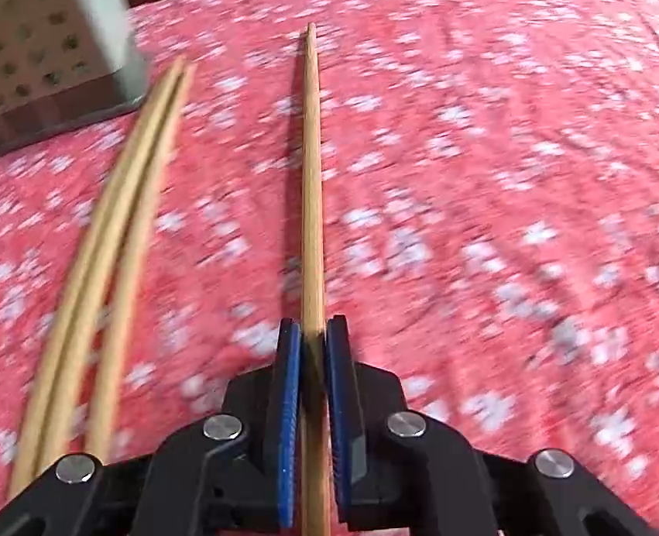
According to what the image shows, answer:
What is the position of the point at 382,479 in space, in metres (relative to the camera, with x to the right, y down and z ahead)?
(0.009, 0.036, 0.075)

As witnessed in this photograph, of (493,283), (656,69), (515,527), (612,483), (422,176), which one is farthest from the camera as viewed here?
(656,69)

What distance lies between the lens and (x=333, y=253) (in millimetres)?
153

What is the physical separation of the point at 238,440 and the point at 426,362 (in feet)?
0.212

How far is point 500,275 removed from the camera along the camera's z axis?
0.460 ft

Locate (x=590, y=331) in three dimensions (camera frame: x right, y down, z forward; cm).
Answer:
(7.6, 2.0, 12.5)

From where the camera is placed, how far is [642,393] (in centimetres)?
11.1

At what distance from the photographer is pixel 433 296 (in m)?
0.140

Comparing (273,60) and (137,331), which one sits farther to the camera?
(273,60)

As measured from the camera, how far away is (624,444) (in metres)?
0.105

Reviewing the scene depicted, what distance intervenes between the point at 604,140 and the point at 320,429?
0.503 ft

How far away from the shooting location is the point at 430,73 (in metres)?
0.202

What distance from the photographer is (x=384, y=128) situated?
183 millimetres

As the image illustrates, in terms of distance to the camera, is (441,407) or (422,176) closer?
(441,407)

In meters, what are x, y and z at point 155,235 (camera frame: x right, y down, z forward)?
(-0.063, -0.011, 0.166)

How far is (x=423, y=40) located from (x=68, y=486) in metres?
0.233

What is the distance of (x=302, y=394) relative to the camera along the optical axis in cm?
12.3

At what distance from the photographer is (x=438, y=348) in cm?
13.0

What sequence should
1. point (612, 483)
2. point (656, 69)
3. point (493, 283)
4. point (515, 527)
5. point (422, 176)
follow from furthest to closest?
point (656, 69), point (422, 176), point (493, 283), point (612, 483), point (515, 527)

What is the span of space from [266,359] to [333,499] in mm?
44

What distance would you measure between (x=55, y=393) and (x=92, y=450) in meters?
0.024

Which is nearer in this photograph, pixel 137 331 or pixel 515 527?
pixel 515 527

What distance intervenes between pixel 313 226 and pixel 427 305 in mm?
45
